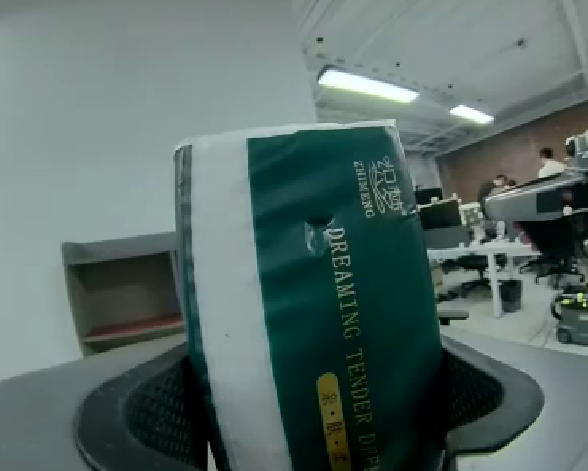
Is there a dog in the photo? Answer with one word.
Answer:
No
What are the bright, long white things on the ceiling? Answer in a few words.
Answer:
Ceiling lights
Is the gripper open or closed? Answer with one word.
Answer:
Open
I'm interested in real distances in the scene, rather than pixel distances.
Can you measure the spot at pixel (263, 293) to the spot at pixel (255, 48)?
Answer:
Measured in 3D, the distance from the spot at pixel (263, 293) to the spot at pixel (255, 48) is 1.296 meters.
Estimate the real-world distance between the spot at pixel (490, 24) and the pack @ (331, 334).
Answer:
From the spot at pixel (490, 24) to the pack @ (331, 334) it is 3.235 meters.
